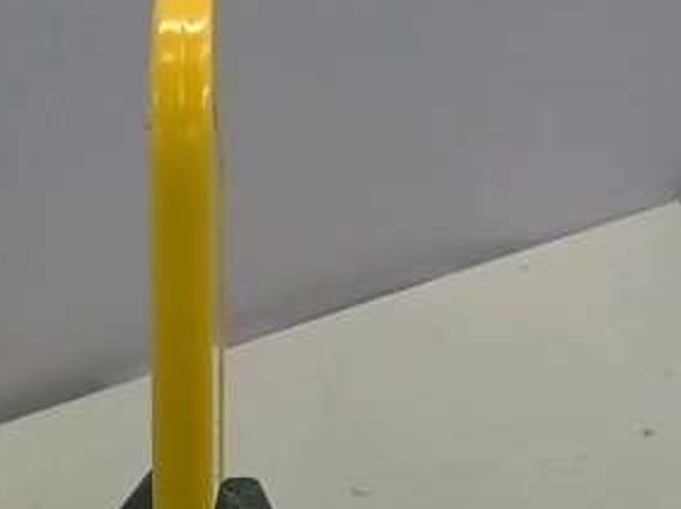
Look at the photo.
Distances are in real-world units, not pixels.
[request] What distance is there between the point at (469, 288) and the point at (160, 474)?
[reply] about 0.707 m
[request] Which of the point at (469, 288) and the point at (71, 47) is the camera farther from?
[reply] the point at (469, 288)
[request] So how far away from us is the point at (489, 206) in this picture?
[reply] about 0.804 m
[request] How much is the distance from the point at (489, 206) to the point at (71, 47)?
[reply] about 0.388 m
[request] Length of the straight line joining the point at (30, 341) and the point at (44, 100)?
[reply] about 0.162 m
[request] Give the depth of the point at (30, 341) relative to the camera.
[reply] about 0.606 m
